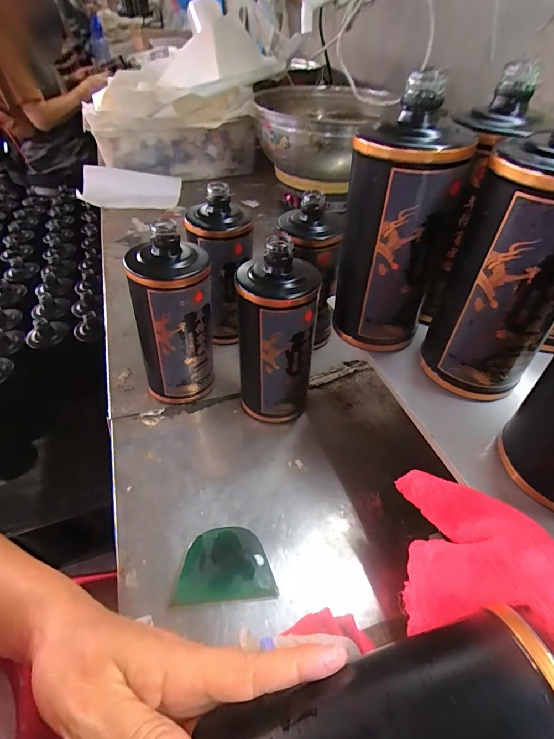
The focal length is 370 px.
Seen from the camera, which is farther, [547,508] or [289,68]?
[289,68]

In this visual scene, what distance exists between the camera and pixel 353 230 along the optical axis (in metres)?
0.28

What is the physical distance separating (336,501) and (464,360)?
176mm

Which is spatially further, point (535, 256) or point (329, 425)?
point (329, 425)

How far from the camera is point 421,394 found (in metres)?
0.30

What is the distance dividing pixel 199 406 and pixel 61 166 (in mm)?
1603

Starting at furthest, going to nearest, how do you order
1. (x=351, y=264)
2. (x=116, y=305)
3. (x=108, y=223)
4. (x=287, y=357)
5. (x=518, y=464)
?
(x=108, y=223)
(x=116, y=305)
(x=287, y=357)
(x=351, y=264)
(x=518, y=464)

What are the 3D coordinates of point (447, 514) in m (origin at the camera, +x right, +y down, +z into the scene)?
(0.113, 0.096, 0.247)

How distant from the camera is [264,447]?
401mm

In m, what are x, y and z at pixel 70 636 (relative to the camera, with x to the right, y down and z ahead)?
(-0.103, 0.133, 0.185)

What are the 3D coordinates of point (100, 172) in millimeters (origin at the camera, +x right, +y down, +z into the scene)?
(-414, -461, 872)

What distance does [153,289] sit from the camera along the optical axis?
1.106 ft

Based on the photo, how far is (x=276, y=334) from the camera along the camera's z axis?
34.0 centimetres

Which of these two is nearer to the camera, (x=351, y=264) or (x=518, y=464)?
(x=518, y=464)

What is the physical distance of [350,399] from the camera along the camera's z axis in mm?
461

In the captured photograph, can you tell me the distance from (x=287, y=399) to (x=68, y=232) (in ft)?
3.27

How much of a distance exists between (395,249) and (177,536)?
299 millimetres

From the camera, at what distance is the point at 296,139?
65.9 cm

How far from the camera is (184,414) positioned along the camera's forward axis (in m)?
0.43

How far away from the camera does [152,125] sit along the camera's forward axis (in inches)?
31.48

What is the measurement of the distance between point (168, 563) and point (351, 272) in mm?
284

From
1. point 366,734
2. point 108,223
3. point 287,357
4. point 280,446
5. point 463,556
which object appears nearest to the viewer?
point 366,734

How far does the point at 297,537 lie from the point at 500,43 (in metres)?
0.77
